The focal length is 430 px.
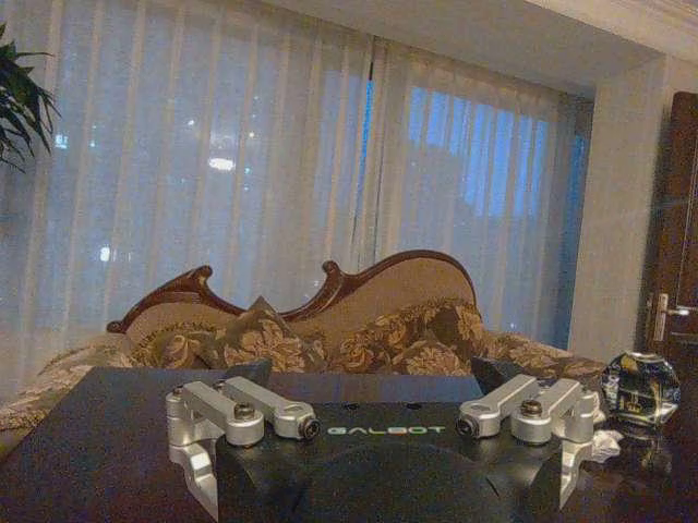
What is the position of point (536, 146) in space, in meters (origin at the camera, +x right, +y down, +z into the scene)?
(1.373, -0.895, 3.168)

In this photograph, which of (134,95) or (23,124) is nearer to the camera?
(23,124)

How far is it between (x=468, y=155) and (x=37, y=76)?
8.337 feet

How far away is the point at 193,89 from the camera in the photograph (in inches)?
93.46

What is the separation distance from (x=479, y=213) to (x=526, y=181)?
1.550ft

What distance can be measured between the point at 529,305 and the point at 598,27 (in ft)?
5.949

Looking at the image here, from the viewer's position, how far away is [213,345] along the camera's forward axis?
5.053 ft

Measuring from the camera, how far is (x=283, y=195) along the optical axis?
2578 millimetres

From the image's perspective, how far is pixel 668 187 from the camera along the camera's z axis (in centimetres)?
219.9

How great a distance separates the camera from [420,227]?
113.63 inches

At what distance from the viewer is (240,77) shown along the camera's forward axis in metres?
2.447

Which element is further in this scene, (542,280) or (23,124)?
(542,280)

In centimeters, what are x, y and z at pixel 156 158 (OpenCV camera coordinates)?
(-106.4, -59.6, 234.3)

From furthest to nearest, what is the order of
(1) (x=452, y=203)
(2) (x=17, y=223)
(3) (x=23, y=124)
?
(1) (x=452, y=203) > (2) (x=17, y=223) > (3) (x=23, y=124)

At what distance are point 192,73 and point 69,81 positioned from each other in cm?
60.7

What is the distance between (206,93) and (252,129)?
309mm

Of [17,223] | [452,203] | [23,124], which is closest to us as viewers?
[23,124]

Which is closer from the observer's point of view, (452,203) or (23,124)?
(23,124)

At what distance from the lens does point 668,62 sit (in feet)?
7.418

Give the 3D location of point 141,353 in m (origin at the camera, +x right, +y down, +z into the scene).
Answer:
(-0.746, 0.308, 1.523)

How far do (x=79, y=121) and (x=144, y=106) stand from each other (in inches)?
13.00

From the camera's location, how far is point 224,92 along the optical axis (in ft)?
7.959

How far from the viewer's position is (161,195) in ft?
7.760
